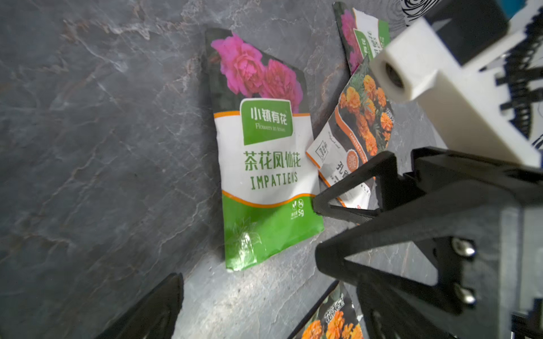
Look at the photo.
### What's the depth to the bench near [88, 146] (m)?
0.093 metres

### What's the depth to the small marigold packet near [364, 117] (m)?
0.235 metres

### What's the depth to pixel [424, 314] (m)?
0.089 metres

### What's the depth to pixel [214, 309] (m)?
0.117 metres

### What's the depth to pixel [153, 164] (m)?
0.108 metres

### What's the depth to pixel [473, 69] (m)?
0.087 metres

